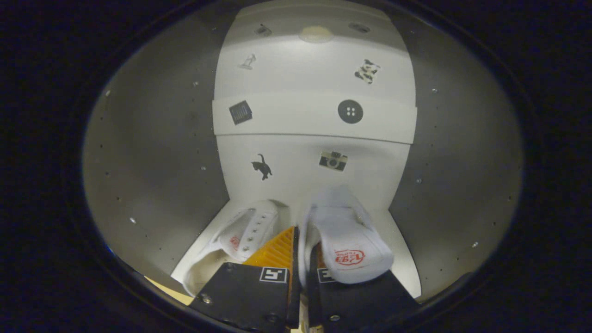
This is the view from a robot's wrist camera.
how much farther the surface at <232, 163> is than the surface at <194, 94> = 93 millimetres
lens-to-surface at <199, 179> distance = 187 millimetres
the surface at <421, 211> to the surface at <210, 217> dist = 333 millimetres
closer one (the surface at <210, 217>, the surface at <421, 211>) = the surface at <421, 211>
further back: the surface at <272, 201> or the surface at <312, 109> = the surface at <272, 201>
distance between the surface at <199, 179> and the surface at <312, 109> = 200 millimetres
